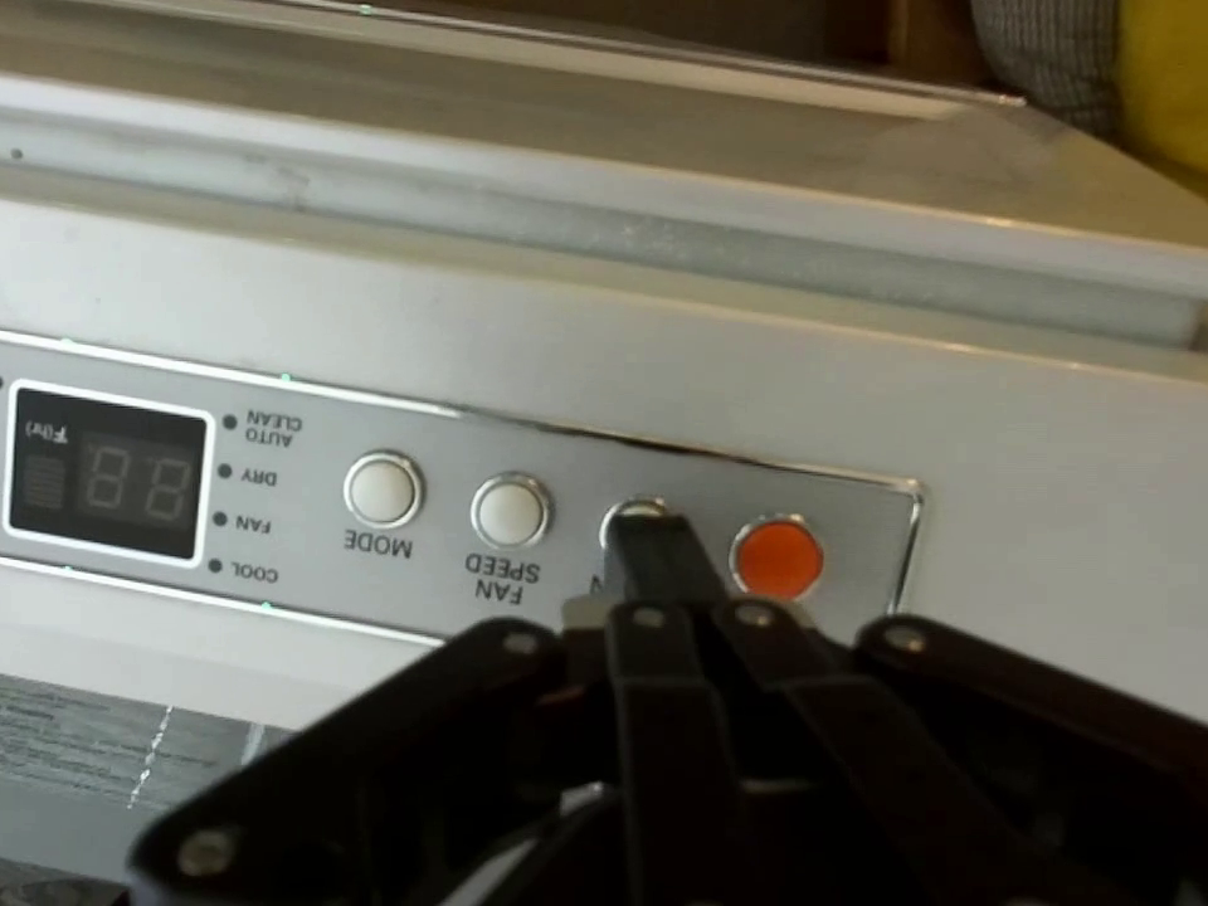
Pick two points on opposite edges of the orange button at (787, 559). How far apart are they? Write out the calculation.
Real size ≈ 1.8 cm
Edge pixels: (730, 559), (823, 559)
Size in the image = 823 − 730 = 93 px
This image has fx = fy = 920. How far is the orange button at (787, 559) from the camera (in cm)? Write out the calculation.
Depth = focal length × real size ÷ size in the image = 920 × 1.8 ÷ 93 = 17.8 cm
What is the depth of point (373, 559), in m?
0.19
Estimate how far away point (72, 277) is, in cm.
18.2
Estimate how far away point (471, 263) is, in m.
0.18
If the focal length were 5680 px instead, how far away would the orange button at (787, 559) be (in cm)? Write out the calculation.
Depth = focal length × real size ÷ size in the image = 5680 × 1.8 ÷ 93 = 109.9 cm
